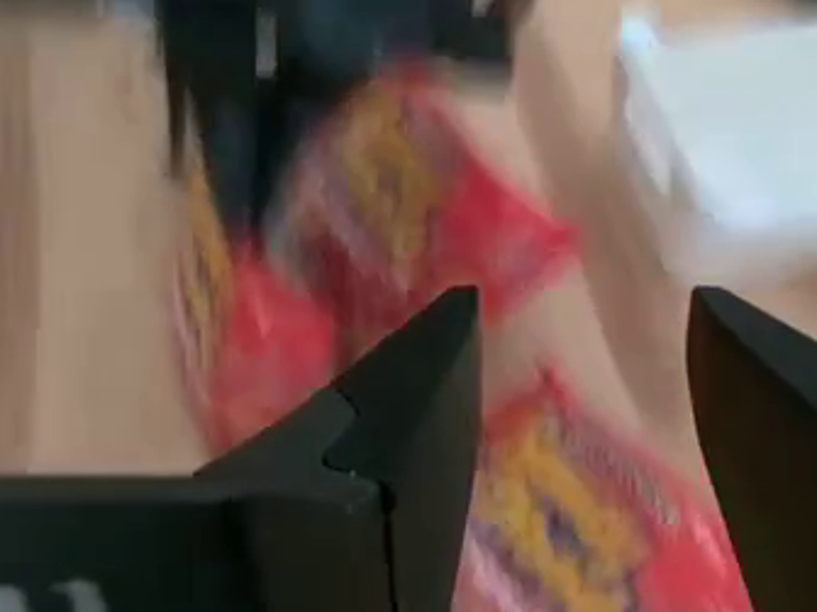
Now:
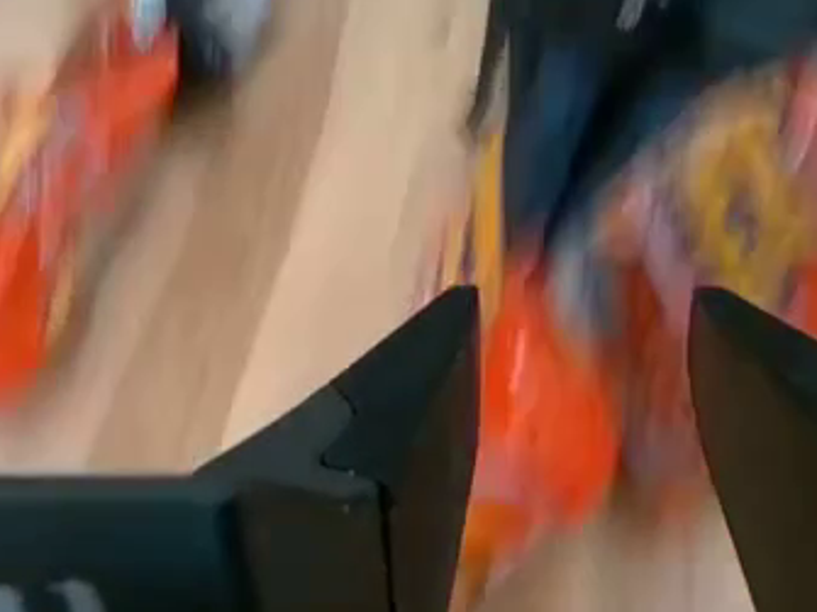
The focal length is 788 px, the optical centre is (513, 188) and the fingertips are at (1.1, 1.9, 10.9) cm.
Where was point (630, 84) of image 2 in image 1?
[279, 110]
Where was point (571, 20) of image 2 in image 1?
[226, 81]
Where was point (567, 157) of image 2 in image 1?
[250, 167]
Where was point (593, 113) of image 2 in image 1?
[259, 133]
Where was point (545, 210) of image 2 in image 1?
[247, 207]
